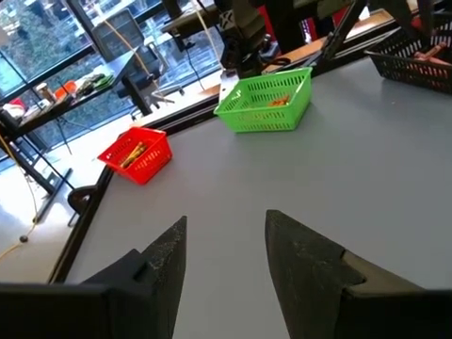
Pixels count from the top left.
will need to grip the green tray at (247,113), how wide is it About 16.1 cm
